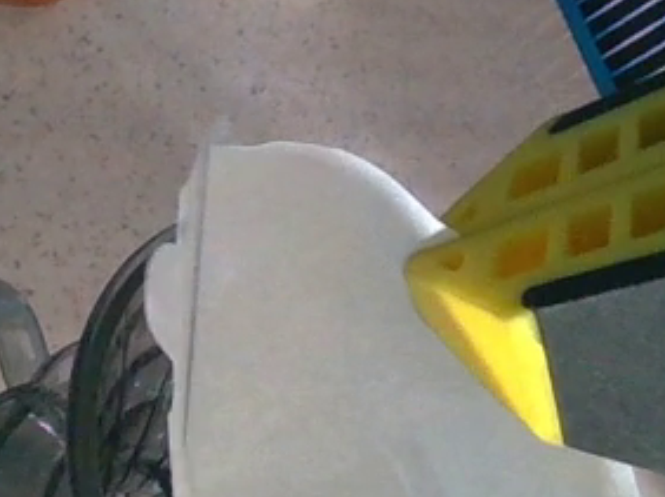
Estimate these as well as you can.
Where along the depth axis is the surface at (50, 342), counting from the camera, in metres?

Approximately 0.338 metres.

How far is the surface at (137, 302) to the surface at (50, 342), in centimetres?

About 19.5 centimetres.

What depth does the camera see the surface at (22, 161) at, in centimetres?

Its depth is about 36.3 centimetres.

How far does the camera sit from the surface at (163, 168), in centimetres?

41.5 centimetres or so.

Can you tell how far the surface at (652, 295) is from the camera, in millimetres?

Around 133 millimetres.

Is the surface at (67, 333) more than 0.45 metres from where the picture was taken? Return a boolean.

False

